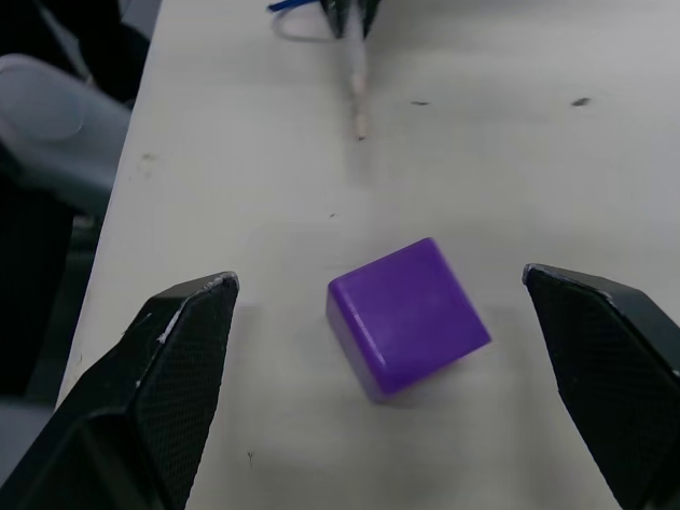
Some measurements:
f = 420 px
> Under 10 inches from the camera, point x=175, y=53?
Yes
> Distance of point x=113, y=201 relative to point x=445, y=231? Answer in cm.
9.8 centimeters
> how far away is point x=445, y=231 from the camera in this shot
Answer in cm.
12.3 centimeters
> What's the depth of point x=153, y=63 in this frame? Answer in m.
0.147 meters
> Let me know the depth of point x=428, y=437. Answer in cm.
9.6 centimeters
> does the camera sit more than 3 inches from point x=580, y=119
Yes
